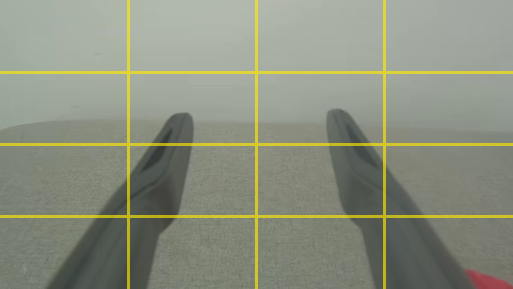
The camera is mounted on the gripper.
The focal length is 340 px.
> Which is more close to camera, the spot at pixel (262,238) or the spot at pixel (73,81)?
spot at pixel (262,238)
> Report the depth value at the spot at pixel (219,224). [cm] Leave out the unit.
31.6
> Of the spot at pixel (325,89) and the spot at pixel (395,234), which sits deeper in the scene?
spot at pixel (325,89)
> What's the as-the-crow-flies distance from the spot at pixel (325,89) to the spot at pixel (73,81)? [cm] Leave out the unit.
49.0
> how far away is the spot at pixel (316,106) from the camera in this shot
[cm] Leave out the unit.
67.1
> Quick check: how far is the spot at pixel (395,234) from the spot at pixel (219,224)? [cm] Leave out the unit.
26.1
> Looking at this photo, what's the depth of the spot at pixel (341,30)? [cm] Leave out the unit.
59.0
